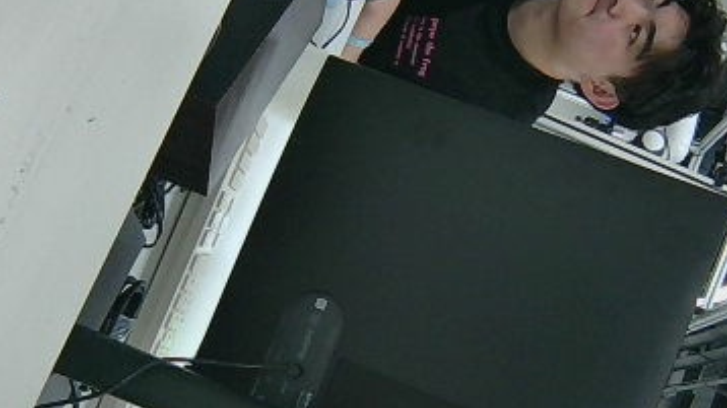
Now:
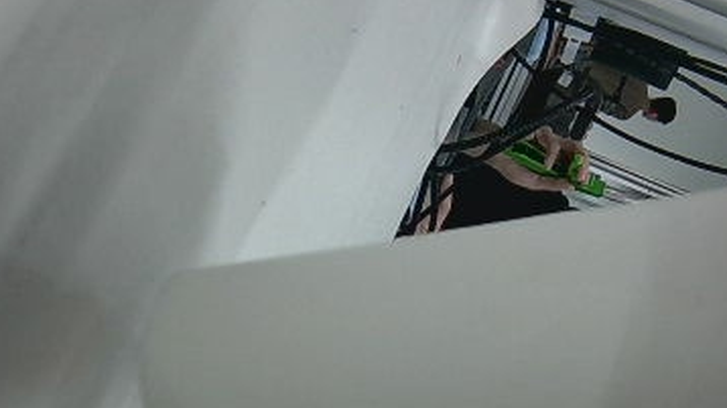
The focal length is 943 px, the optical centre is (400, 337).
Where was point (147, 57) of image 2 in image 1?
out of view
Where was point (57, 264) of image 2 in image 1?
out of view
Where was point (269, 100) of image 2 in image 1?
out of view
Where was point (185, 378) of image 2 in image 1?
out of view
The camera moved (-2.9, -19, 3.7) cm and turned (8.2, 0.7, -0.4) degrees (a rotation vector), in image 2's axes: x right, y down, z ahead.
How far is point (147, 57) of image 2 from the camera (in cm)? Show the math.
Same point in image 1: out of view, so can't triangulate
Depth by eye ≈ 14.9 cm
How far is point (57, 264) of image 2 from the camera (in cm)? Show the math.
Same point in image 1: out of view, so can't triangulate
Depth by eye ≈ 14.8 cm
